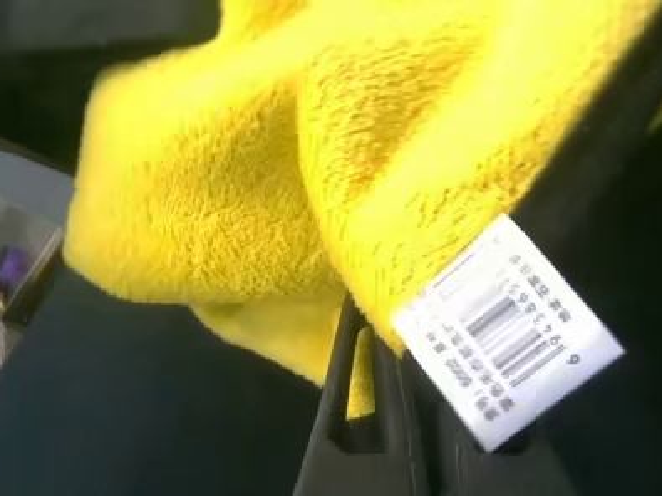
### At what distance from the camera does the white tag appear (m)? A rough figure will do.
About 0.08 meters.

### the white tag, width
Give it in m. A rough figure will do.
About 0.02 meters.

